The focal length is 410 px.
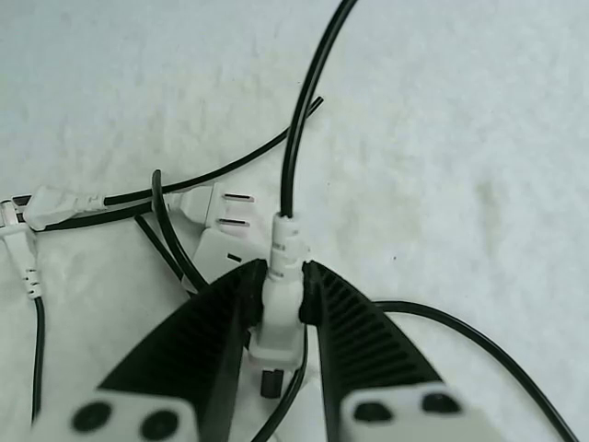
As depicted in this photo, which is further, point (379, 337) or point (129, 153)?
point (129, 153)

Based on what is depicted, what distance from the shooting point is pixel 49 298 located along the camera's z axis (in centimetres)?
21.9

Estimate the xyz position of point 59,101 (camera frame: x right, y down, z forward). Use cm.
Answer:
(-14.8, -7.2, 25.2)

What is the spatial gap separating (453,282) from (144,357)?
13.4cm

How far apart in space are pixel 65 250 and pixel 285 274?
0.155m

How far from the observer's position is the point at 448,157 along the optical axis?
0.195 metres

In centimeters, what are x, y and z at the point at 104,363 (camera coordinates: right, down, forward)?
(-9.7, 6.9, 20.3)

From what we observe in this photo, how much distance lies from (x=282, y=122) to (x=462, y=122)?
3.48 inches

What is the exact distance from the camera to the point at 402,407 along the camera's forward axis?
77mm

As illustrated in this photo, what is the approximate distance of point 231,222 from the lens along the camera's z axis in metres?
0.204

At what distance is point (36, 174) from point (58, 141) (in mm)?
23

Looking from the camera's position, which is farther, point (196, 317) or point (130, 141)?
point (130, 141)

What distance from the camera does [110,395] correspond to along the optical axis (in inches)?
3.06

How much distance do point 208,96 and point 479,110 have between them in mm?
141

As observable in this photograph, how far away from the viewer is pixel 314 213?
0.658ft

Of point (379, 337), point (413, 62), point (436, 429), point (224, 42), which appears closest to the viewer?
point (436, 429)

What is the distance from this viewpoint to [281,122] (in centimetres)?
21.7

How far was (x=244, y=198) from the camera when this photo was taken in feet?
0.679

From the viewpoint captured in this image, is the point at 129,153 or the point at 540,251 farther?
the point at 129,153

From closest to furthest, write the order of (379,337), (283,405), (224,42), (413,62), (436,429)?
(436,429), (379,337), (283,405), (413,62), (224,42)

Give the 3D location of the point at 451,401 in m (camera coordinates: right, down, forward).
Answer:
(0.028, 0.034, 0.079)

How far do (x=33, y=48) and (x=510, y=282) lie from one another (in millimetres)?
311

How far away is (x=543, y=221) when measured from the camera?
179 mm
